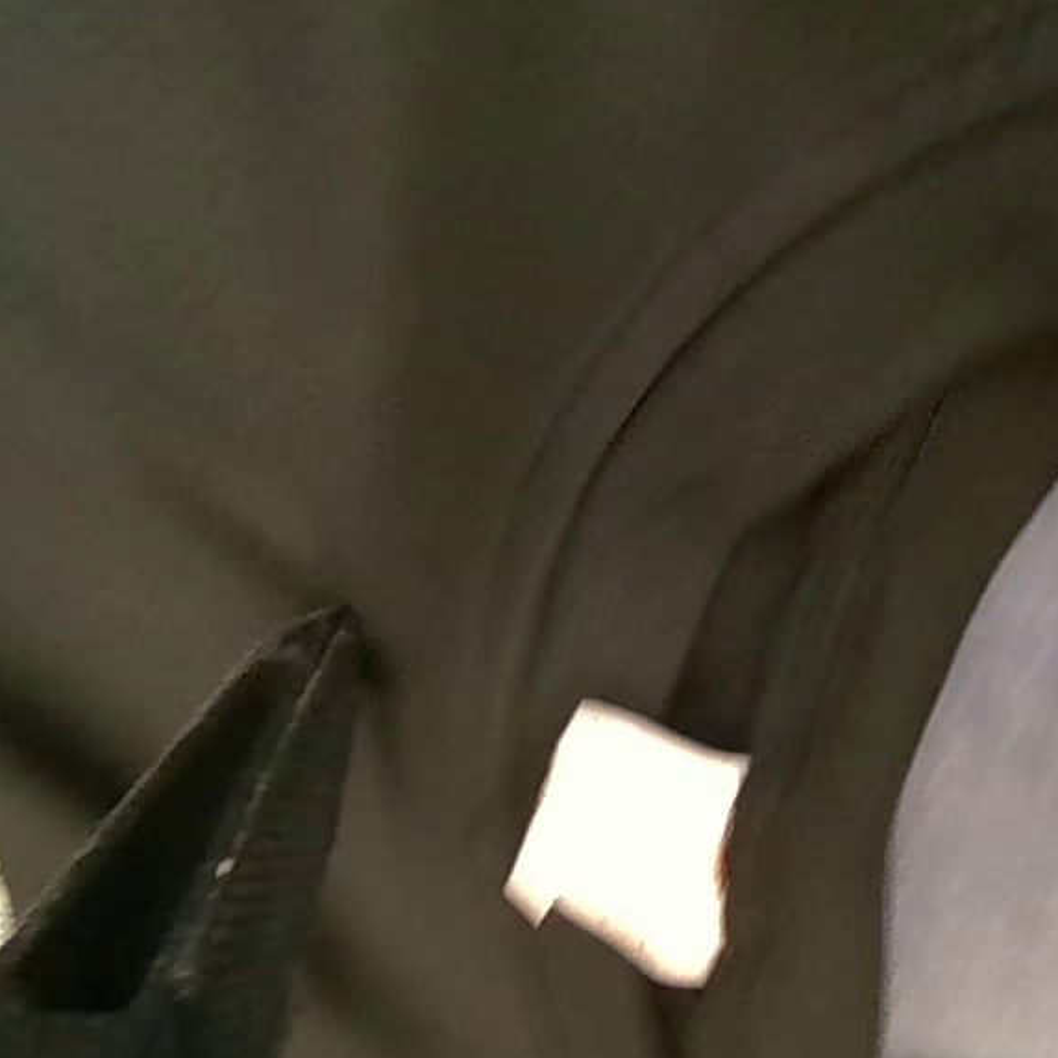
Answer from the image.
Question: If someone behind the camera can't find the white tag at (629, 833), should I say check to the left or right of the collar?
A) right
B) left
Answer: B)

Question: Which direction, left or right, must x grow across the image so that the white tag at (629, 833) gets a larger x than the collar?
A) right
B) left
Answer: B)

Question: Picture a shutter sliding up over the image from the bottom. Which gets covered first: the white tag at (629, 833) or the collar?
A) the collar
B) the white tag
Answer: B)

